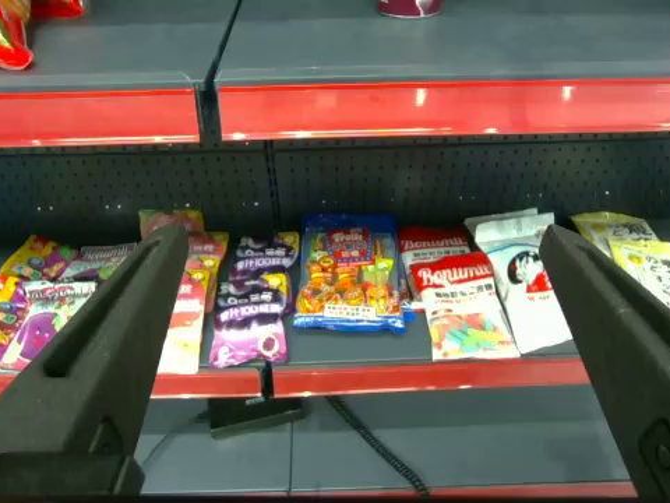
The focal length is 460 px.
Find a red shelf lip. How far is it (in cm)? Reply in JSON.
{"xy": [666, 104], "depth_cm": 34.6}
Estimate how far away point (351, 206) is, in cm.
79.2
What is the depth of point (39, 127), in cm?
35.2
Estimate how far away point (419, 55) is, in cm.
36.7
